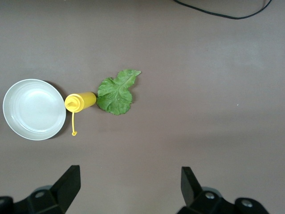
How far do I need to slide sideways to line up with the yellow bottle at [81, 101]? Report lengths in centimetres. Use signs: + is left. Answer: +14.2
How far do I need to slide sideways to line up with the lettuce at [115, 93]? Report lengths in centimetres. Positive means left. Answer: +7.3
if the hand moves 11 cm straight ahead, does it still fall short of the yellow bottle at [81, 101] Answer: Yep.
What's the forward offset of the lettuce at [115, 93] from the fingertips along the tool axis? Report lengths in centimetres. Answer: 39.4
